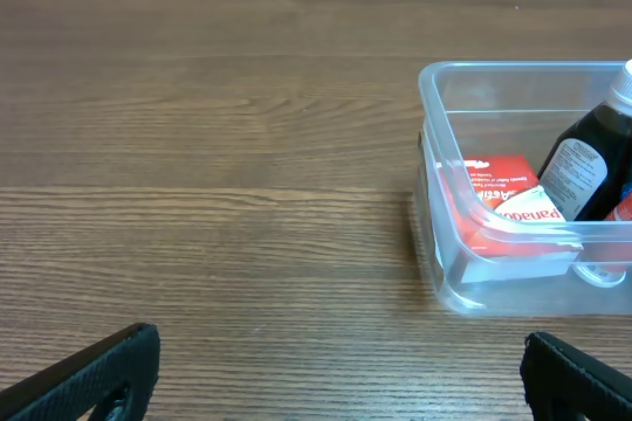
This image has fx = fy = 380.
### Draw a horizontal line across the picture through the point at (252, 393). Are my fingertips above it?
yes

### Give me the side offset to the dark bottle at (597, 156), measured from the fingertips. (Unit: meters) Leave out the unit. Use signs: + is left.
-0.16

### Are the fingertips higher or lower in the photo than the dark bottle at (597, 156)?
lower

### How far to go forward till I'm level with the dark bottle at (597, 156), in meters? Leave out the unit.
0.15

